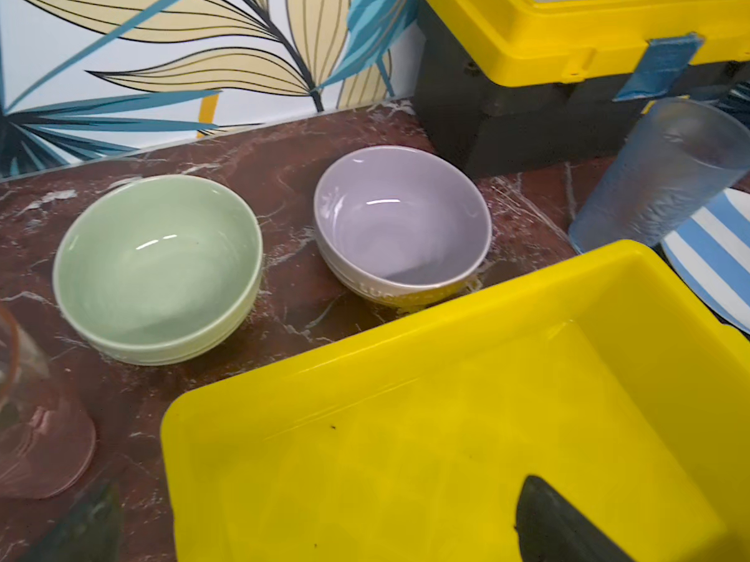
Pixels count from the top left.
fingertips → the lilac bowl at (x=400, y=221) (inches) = 14
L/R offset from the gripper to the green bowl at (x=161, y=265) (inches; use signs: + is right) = -5
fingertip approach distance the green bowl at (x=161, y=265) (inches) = 11
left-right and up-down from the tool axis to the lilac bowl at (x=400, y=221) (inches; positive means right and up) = [3, -3]
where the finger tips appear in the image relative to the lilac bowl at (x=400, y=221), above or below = below
